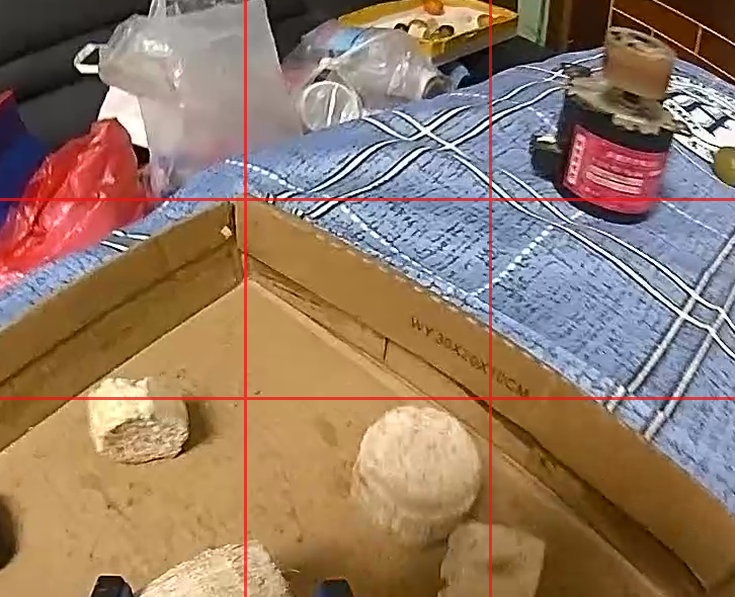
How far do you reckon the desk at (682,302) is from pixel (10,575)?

Approximately 10.9 inches.

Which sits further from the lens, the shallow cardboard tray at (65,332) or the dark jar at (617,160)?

The dark jar.

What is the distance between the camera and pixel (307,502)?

Approximately 6.7 inches.

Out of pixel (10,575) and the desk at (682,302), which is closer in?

Pixel (10,575).

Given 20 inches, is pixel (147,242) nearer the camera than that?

Yes.

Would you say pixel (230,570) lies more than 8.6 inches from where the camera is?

No.

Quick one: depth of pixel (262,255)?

Approximately 8.8 inches.

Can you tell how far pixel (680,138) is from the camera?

Approximately 14.5 inches.

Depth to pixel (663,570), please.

Approximately 6.0 inches.

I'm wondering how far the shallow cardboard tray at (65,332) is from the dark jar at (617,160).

Approximately 9.7 inches.

